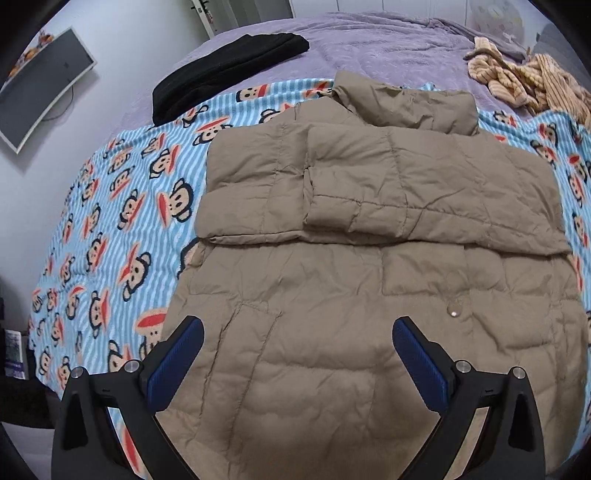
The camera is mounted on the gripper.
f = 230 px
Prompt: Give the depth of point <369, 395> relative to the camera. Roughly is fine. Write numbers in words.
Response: fourteen centimetres

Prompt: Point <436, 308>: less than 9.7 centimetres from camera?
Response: no

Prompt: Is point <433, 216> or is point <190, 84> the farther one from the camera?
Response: point <190, 84>

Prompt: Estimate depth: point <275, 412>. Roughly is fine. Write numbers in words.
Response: fifteen centimetres

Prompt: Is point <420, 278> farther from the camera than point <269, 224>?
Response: no

